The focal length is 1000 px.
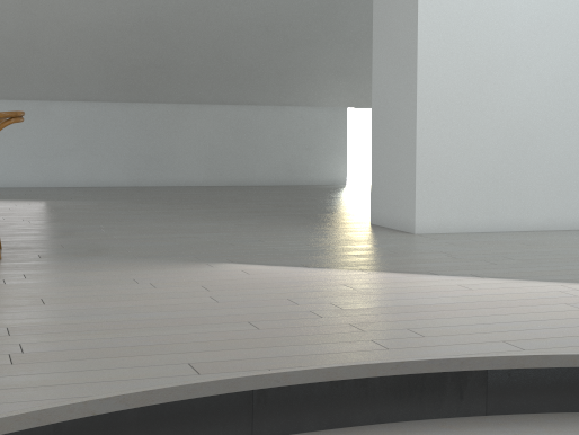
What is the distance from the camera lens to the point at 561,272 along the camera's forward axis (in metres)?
4.72

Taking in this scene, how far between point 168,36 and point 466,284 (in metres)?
6.32

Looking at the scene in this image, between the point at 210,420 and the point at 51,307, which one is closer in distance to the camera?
the point at 210,420

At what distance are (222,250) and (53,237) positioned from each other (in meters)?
1.17

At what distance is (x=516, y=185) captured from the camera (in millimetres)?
6558

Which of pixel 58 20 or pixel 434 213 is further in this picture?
pixel 58 20

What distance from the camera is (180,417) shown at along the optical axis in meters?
2.62

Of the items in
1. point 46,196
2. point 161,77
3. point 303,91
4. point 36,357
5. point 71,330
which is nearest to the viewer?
point 36,357

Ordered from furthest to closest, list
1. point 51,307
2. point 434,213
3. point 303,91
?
point 303,91 > point 434,213 > point 51,307

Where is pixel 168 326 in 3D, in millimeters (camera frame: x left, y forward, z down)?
(401, 3366, 357)

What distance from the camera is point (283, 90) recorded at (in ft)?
36.4

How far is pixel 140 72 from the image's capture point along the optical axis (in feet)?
34.0

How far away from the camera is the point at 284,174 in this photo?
37.4 feet

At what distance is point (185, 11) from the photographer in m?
9.67

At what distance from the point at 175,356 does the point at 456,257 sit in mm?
2583

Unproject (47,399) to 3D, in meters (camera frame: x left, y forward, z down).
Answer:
(0.58, 2.47, 0.44)

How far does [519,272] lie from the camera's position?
4707mm

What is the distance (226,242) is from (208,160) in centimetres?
544

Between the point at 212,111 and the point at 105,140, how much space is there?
1.22 meters

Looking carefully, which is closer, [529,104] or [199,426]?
[199,426]

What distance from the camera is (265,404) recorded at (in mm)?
2747

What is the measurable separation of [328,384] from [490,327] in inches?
32.0

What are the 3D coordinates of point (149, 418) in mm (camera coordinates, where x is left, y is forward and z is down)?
(351, 2573, 501)
